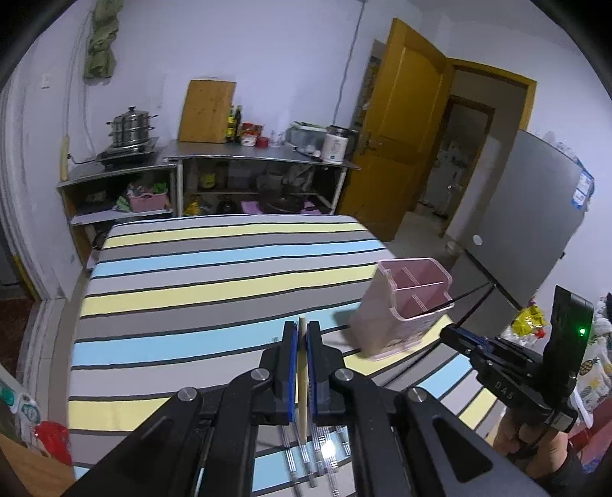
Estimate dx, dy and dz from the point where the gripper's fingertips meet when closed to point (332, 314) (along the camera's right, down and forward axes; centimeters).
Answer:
(5.4, 5.3, 29.9)

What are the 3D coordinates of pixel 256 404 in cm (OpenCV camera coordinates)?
(-1.7, 4.8, 7.1)

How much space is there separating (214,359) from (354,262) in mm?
406

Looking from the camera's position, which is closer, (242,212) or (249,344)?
(249,344)

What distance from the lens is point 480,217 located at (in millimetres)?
2305

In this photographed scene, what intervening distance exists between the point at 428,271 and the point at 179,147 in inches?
54.79

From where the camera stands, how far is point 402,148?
159.4 cm

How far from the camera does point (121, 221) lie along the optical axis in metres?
0.992

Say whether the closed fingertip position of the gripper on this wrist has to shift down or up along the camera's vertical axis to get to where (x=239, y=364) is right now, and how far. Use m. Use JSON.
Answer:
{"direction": "down", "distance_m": 0.107}

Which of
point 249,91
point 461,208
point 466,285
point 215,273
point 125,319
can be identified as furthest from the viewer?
point 461,208

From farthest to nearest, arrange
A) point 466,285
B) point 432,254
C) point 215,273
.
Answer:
point 432,254 > point 466,285 > point 215,273

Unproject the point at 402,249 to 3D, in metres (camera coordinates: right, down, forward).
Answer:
(1.016, -0.186, 2.268)

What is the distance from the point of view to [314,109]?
1485 mm

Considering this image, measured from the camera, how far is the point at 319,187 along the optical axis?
178.1 cm

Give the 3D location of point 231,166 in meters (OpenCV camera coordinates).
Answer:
(-0.486, -0.681, 1.428)

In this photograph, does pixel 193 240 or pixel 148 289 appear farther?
pixel 193 240

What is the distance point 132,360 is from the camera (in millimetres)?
261

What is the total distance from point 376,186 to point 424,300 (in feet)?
5.173

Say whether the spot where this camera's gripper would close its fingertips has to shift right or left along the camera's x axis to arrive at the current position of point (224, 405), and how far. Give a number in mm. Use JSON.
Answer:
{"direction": "left", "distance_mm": 26}

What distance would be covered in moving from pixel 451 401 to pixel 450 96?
3708 millimetres

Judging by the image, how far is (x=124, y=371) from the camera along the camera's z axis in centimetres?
24.2

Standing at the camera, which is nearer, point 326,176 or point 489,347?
point 489,347

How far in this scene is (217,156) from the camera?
1.056m

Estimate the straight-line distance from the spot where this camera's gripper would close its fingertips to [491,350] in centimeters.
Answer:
20.9

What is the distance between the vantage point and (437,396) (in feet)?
1.051

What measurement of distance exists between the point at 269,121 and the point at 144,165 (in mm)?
933

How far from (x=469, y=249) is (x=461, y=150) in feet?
10.326
